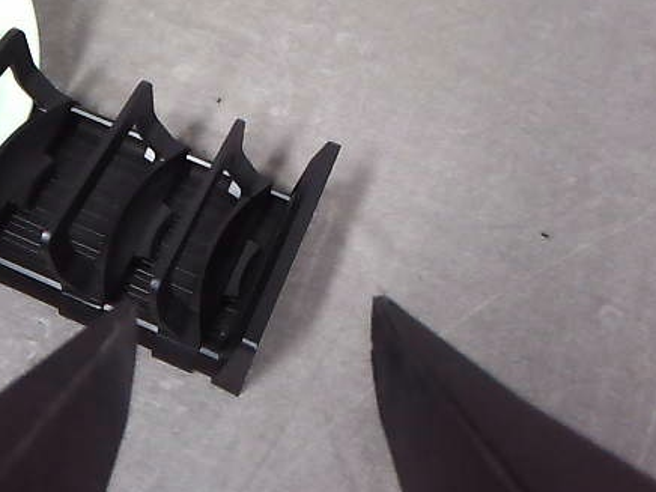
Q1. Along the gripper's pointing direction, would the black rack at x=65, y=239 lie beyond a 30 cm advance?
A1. Nope

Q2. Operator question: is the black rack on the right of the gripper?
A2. Nope

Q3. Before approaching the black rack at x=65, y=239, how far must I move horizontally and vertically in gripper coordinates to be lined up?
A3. Left 9.0 cm, then down 8.1 cm

